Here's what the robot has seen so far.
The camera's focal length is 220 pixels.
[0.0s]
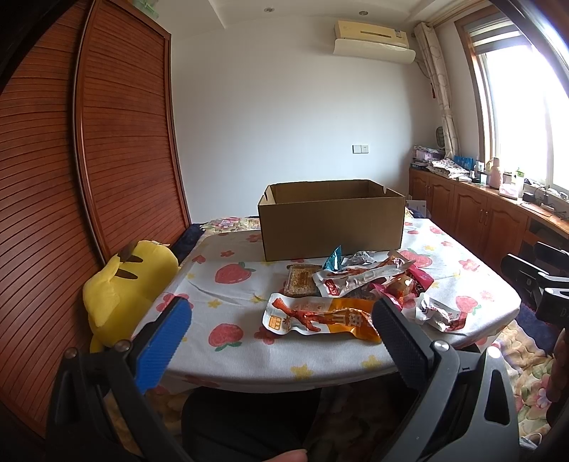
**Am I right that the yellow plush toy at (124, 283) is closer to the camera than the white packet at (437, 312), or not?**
No

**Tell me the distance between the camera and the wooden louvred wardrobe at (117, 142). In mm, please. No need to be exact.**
610 millimetres

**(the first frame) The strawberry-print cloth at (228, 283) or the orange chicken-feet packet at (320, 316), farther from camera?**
The strawberry-print cloth

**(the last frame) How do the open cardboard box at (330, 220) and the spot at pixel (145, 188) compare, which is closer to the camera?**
The open cardboard box at (330, 220)

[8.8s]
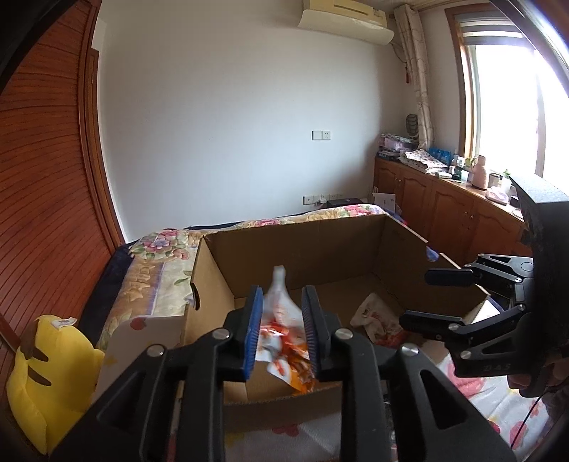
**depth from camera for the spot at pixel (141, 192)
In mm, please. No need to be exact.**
1612 millimetres

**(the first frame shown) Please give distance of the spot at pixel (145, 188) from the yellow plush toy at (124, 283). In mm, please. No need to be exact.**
508 millimetres

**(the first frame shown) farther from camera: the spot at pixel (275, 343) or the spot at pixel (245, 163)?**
The spot at pixel (245, 163)

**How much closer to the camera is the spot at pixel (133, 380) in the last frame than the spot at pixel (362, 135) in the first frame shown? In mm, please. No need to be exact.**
1880 millimetres

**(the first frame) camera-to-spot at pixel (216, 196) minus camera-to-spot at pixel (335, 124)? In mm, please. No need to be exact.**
303 millimetres

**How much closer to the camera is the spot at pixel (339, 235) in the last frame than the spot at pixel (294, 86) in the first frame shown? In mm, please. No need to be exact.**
1407 millimetres

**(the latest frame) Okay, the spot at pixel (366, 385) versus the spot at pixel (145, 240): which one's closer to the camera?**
The spot at pixel (366, 385)

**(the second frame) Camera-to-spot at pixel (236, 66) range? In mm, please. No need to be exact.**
1315 millimetres

